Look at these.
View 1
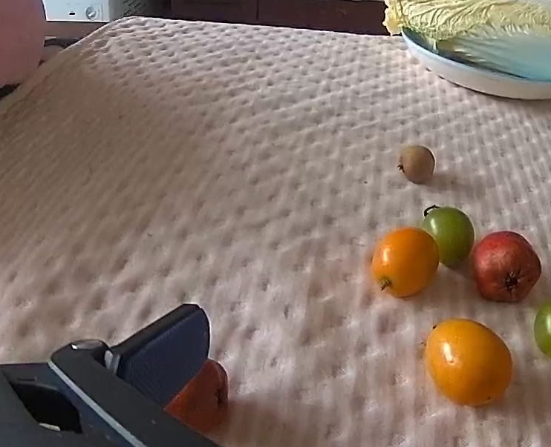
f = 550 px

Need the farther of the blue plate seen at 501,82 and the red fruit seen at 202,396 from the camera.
The blue plate
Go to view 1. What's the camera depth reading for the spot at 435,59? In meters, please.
0.453 m
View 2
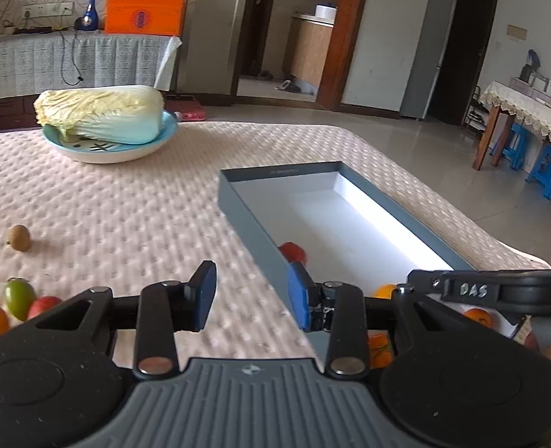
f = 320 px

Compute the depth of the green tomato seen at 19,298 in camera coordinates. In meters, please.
0.173 m
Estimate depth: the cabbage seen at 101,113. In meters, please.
0.368 m
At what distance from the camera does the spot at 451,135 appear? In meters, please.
3.192 m
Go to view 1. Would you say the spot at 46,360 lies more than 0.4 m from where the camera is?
No
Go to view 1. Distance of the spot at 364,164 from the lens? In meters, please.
0.361 m
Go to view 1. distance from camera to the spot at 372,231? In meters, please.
0.303 m
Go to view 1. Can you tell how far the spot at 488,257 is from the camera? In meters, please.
0.248 m
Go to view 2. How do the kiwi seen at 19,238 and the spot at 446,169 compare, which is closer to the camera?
The kiwi seen at 19,238
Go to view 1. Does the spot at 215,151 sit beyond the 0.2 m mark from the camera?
Yes
